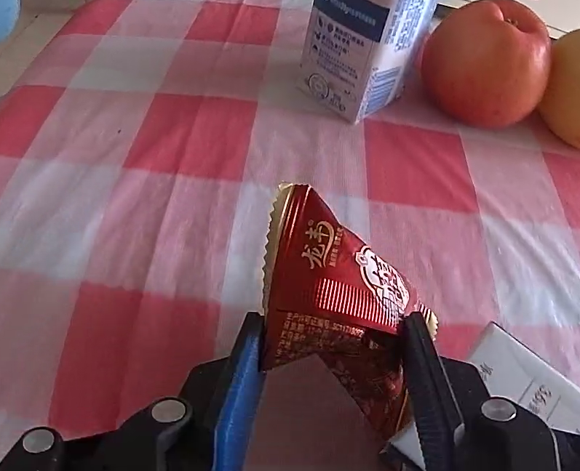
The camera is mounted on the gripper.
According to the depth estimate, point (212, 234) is 18 centimeters from the camera.
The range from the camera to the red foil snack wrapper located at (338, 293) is 11 centimeters.
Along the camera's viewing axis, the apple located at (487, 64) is 20 centimeters out.
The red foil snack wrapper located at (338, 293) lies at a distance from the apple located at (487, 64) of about 16 centimeters.
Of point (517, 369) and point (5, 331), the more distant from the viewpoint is point (5, 331).
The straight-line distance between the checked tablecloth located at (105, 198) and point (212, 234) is 5 centimeters.
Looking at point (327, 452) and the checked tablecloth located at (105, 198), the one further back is the checked tablecloth located at (105, 198).
